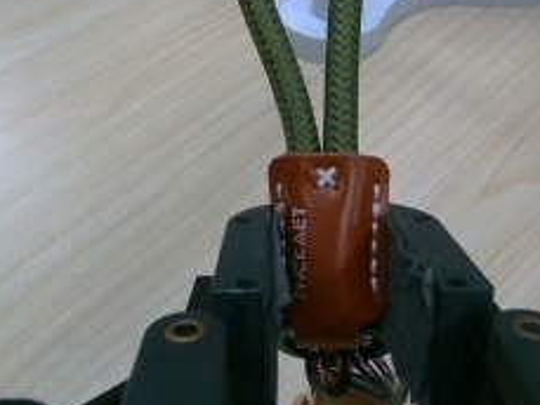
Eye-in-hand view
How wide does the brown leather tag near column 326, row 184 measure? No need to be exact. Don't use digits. Two centimetres
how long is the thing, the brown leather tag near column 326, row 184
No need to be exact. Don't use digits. Three centimetres
